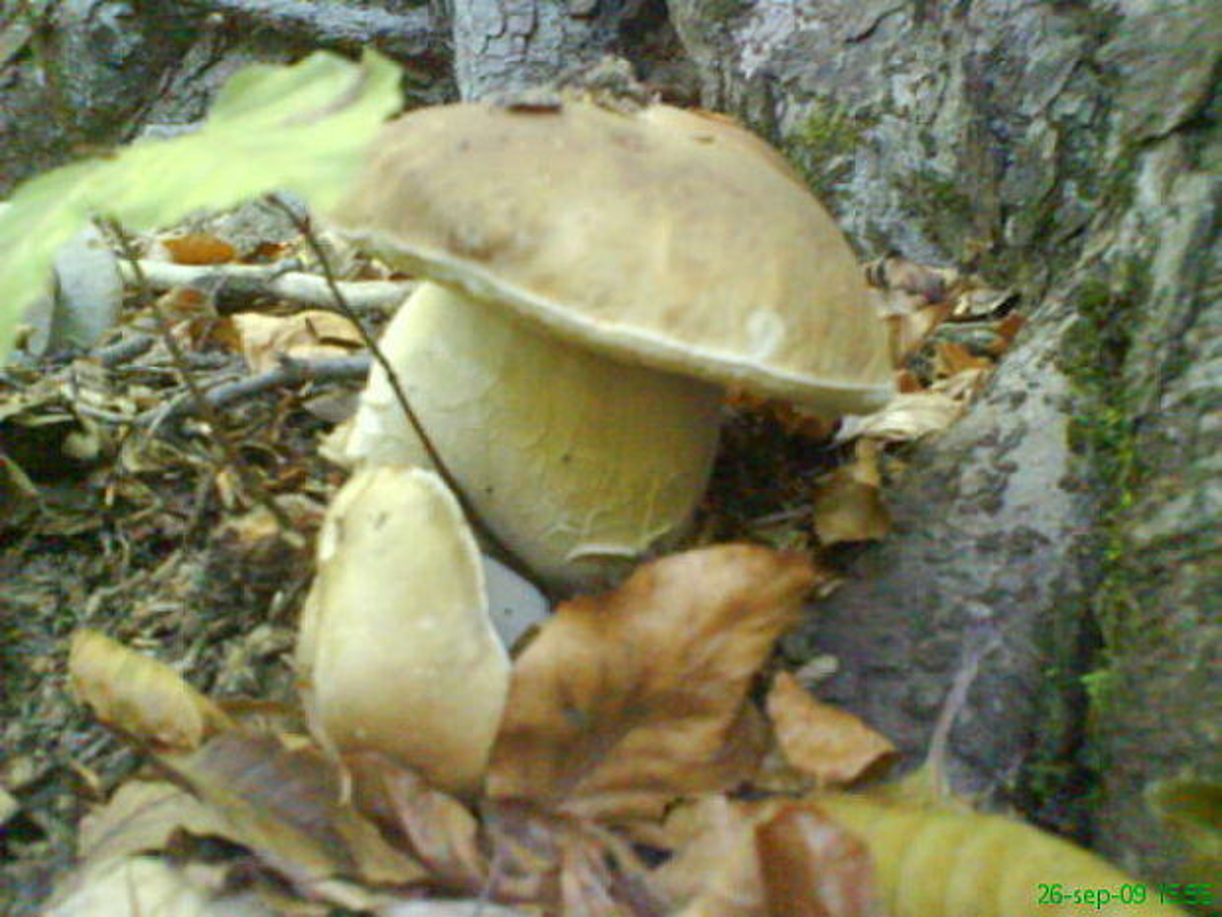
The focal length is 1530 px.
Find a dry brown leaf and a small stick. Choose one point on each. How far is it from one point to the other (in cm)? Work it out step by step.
Dry brown leaf: pixel (647, 683), depth ≈ 29.1 cm
Small stick: pixel (403, 397), depth ≈ 30.3 cm
Difference in the image plane ≈ 7.3 cm
Depth difference = 30.3 − 29.1 = 1.2 cm
Distance = √(difference in the image plane² + depth difference²) = √(7.3² + 1.2²) = 7.4 cm
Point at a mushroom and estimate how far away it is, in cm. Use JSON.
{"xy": [600, 314], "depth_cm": 26.8}
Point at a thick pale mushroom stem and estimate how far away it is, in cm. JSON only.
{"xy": [543, 434], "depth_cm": 31.6}
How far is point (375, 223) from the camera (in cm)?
28.3
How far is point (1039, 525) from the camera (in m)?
0.33
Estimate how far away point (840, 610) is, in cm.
33.0
